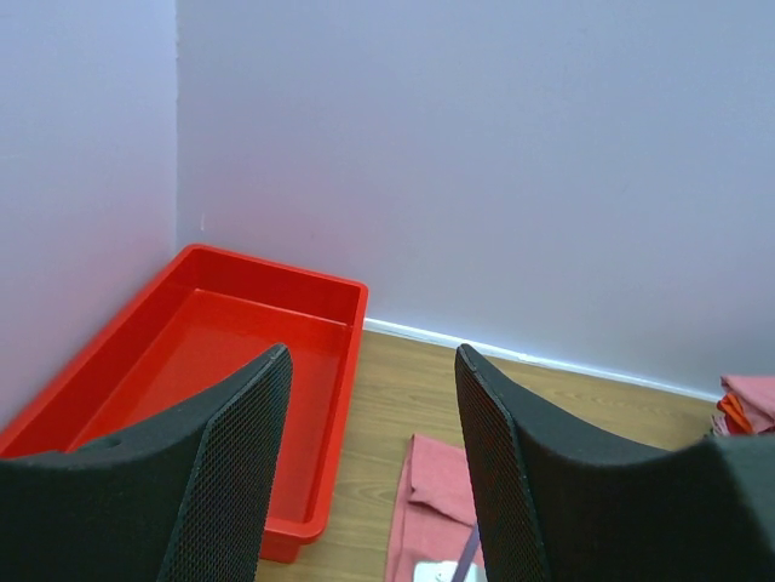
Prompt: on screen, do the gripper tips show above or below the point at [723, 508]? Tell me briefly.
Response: The gripper tips appear above the point at [723, 508] in the photo.

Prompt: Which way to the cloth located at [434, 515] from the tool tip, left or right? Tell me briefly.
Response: Right, as far as I can tell.

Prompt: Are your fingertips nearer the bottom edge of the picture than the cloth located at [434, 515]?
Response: No.

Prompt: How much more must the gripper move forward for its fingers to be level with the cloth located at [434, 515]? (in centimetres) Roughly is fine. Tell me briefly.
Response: Roughly 7 centimeters ahead of the tips.

